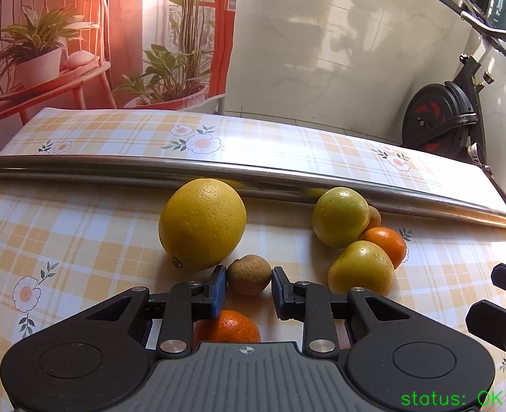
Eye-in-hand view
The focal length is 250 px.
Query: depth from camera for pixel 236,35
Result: 97.8 centimeters.
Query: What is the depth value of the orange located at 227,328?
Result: 11.9 centimeters.
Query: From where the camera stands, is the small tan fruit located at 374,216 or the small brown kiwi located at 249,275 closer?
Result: The small brown kiwi.
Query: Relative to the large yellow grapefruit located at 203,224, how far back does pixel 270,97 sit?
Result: 109.3 centimeters.
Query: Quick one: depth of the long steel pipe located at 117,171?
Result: 19.9 centimeters.
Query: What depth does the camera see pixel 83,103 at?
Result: 58.7 centimeters.
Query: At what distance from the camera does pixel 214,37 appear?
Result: 78.0 centimeters.
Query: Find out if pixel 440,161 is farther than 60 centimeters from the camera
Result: No.
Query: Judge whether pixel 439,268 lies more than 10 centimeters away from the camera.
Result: Yes.
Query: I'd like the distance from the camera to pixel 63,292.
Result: 13.8 centimeters.
